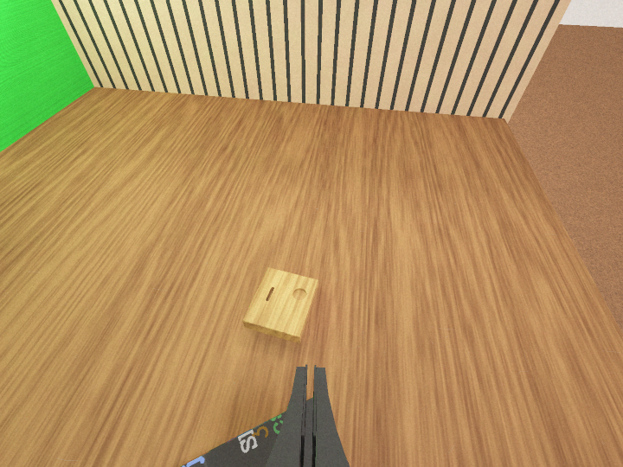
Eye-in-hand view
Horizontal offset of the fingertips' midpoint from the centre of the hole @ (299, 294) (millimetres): 168
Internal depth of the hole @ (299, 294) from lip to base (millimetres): 5
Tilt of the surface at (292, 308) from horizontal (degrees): 0
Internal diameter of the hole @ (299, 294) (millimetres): 17
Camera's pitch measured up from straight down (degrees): 42
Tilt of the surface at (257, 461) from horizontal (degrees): 17
